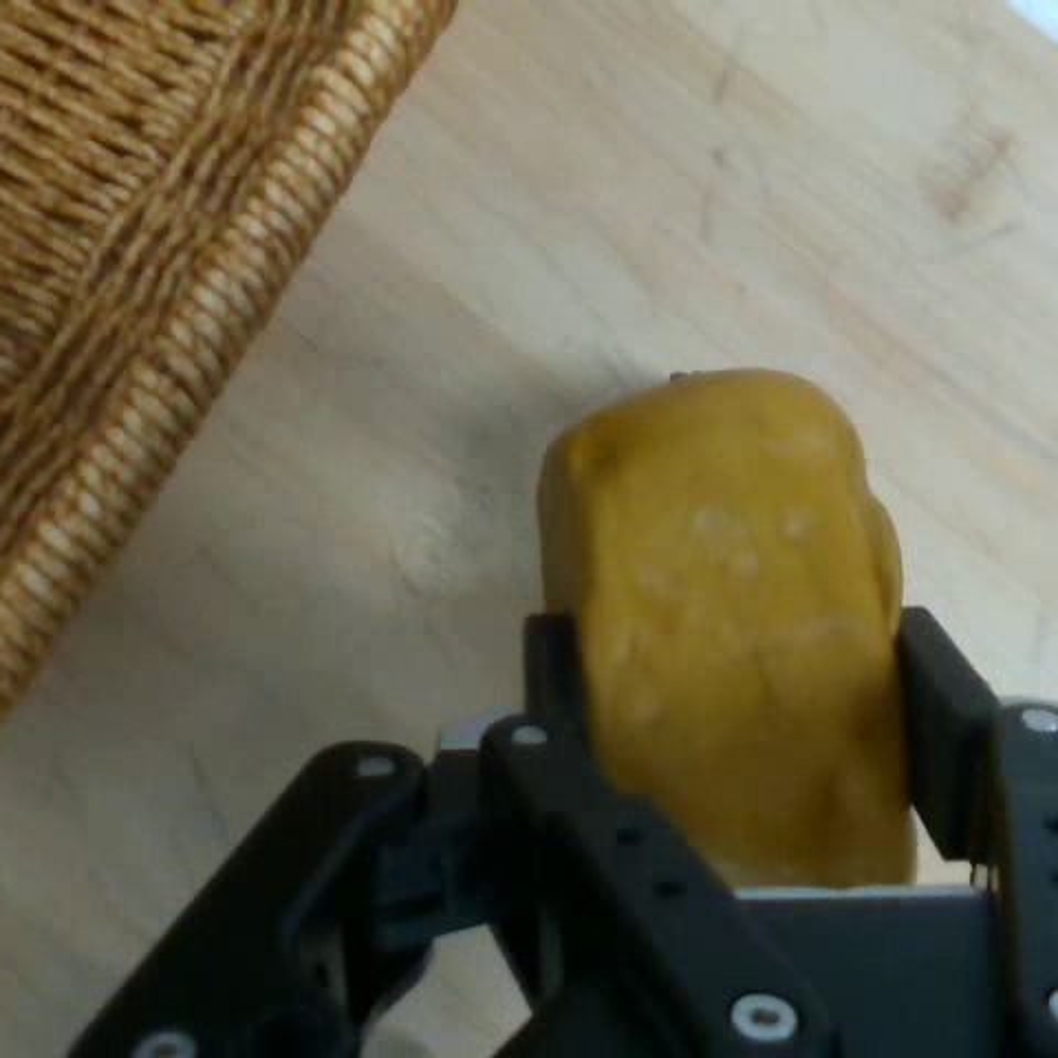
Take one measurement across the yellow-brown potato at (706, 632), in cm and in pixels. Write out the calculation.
Physical size ≈ 4.3 cm
Edges: (581, 639), (898, 622)
Size in pixels = √((898 − 581)² + (639 − 622)²) = 317 px
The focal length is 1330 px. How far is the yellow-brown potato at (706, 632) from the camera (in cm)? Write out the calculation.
Depth = focal length × physical size ÷ size in pixels = 1330 × 4.3 ÷ 317 = 18.0 cm
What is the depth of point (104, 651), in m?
0.23
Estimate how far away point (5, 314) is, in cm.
23.5
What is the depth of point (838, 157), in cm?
26.5
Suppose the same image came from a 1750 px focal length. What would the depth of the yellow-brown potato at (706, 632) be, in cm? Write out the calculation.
Depth = focal length × physical size ÷ size in pixels = 1750 × 4.3 ÷ 317 = 23.7 cm
